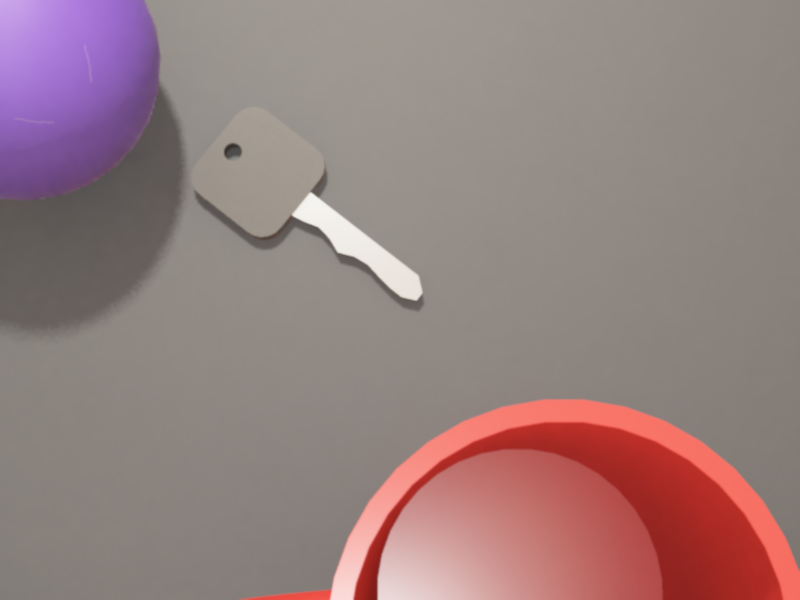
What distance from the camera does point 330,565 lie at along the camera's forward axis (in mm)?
280

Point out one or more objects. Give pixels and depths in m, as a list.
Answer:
- key [285, 192]: 0.289 m

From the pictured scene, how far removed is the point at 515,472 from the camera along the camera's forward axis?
0.914 feet

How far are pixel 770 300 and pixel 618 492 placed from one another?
0.054 metres

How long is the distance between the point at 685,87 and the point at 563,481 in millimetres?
92

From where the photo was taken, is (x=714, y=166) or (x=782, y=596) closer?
(x=782, y=596)

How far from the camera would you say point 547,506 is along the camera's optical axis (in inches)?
10.91

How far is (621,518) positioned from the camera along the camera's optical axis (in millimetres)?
276

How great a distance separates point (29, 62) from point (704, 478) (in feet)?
0.467

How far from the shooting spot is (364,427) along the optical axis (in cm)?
28.5

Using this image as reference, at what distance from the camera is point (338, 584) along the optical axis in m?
0.179

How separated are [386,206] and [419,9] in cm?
4.6

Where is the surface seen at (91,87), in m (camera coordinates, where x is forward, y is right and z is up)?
(0.250, -0.058, 0.040)

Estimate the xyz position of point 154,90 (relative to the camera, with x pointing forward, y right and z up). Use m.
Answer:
(0.269, -0.050, 0.043)

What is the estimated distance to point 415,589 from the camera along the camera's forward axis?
27.5 centimetres

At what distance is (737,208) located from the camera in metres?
0.290

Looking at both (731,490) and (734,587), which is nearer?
(731,490)

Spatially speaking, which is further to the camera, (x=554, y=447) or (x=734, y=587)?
(x=554, y=447)
